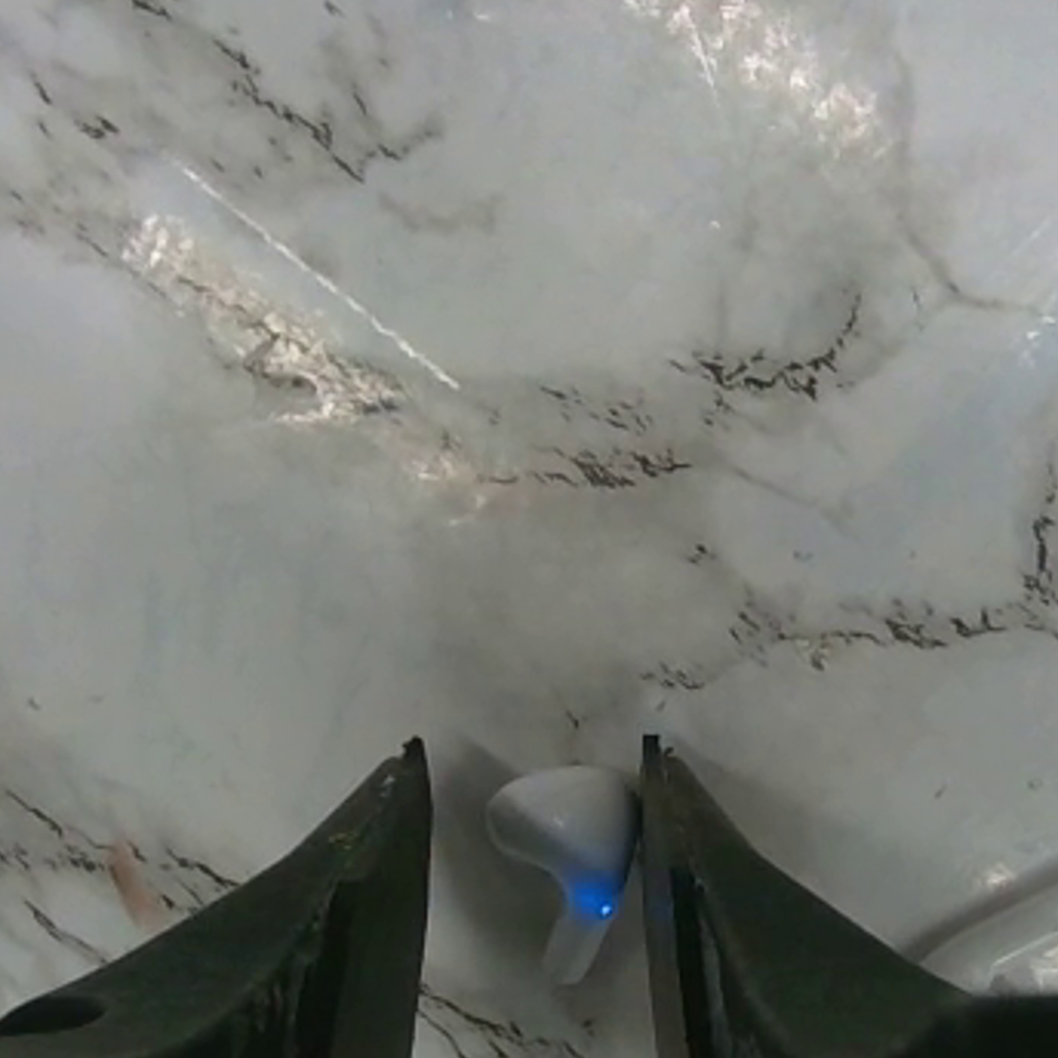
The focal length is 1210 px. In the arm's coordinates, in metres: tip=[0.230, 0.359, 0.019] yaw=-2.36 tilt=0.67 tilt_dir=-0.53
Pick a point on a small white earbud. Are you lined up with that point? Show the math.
Small white earbud: at (564, 822)
Where the gripper would land if lowered straight down: (538, 784)
Error right in the picture ≈ 0.004 m
Error up in the picture ≈ -0.005 m
Picture right, in the arm's axes = (cos(yaw), sin(yaw)) = (cos(-2.36), sin(-2.36)) = (-0.710, -0.704)
Picture up, in the arm's axes = (-sin(yaw), cos(yaw)) = (0.704, -0.710)
Move = error right · picture right + error up · picture up = 0.004 · (-0.710, -0.704) + (-0.005) · (0.704, -0.710) = (-0.006, 0.001) m
Goal = tip + move = (0.230, 0.359) + (-0.006, 0.001) = (0.224, 0.360) m
Length of the move = √((-0.006)² + 0.001²) = 0.006 m
Lined up (within 0.02 m)? 0.006 < 0.02, so yes
